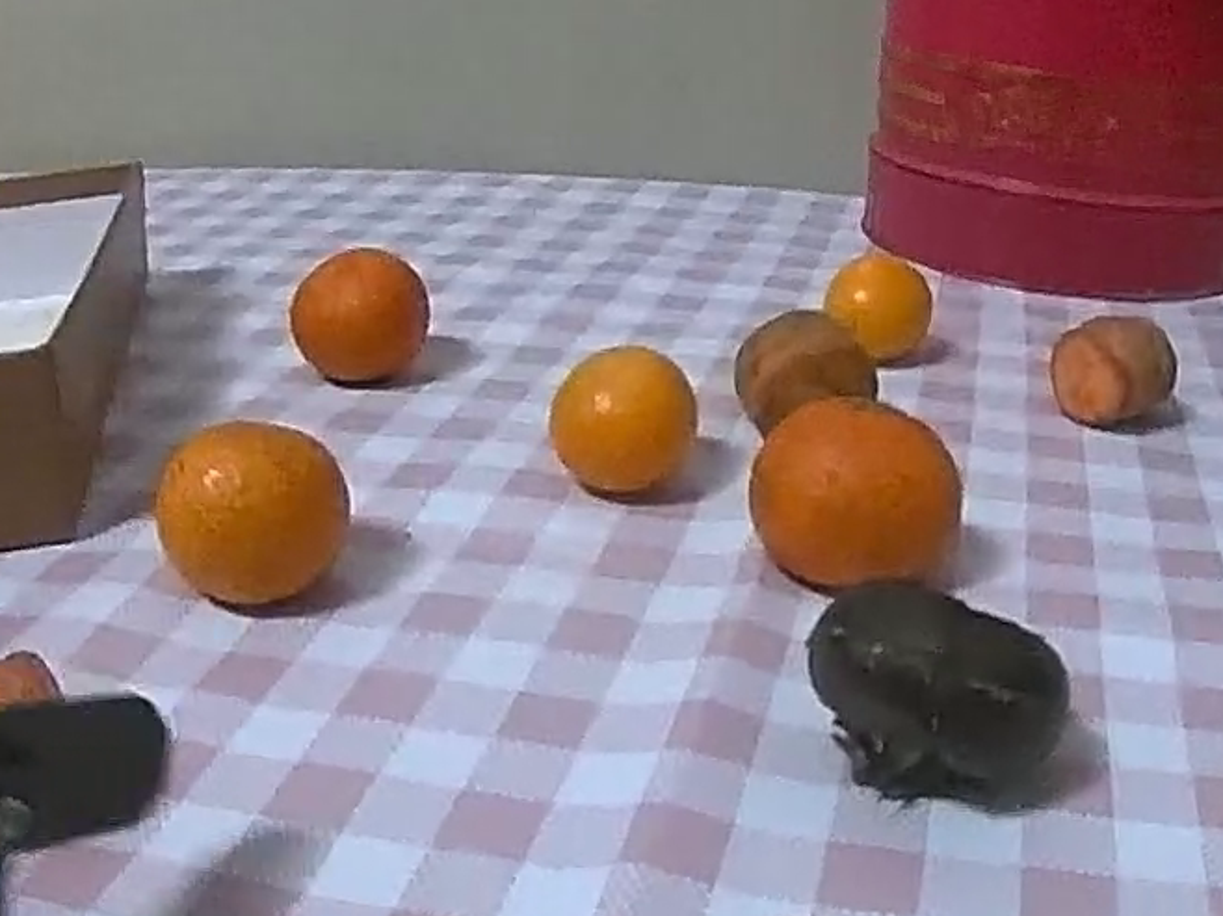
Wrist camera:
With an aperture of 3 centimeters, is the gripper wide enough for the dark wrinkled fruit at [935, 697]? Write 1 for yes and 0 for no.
0
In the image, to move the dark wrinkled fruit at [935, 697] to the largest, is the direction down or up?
up
